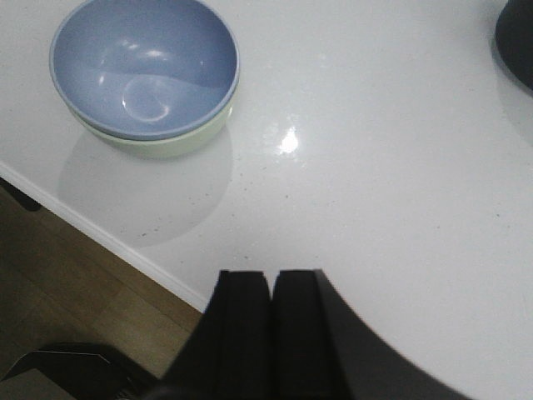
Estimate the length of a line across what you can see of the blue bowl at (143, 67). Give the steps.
True size ≈ 13.1 cm
Edge pixels: (52, 78), (238, 78)
Apparent size = 238 - 52 = 186 px
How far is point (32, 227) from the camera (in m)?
1.192
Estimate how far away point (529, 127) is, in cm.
37.9
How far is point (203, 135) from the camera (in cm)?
31.2
